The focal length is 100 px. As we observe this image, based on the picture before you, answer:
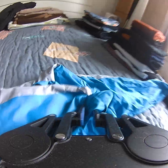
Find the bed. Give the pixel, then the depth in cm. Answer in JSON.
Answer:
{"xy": [21, 55], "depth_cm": 37.6}

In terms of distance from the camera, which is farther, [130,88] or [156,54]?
[156,54]

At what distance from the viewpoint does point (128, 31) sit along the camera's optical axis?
572 millimetres

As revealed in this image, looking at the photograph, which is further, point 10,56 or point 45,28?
point 45,28

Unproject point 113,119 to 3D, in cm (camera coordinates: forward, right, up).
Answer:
(8.4, 2.8, -3.4)

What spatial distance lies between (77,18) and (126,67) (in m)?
1.22

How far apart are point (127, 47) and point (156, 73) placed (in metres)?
0.28

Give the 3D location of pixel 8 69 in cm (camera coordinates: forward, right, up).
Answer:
(29.6, -30.5, 5.8)

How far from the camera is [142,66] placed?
1.602 ft

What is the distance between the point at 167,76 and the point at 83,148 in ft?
4.86

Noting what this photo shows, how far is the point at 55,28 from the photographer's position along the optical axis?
0.77 m

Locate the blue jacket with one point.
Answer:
(112,90)

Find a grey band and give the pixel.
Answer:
(34,91)

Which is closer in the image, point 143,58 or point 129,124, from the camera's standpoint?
point 129,124

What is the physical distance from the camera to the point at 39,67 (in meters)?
0.35

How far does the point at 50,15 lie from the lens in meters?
0.82

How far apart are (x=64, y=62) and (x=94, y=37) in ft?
1.90

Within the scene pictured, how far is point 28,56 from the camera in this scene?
38.5cm

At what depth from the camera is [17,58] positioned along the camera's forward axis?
1.165 feet

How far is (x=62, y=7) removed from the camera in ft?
3.46
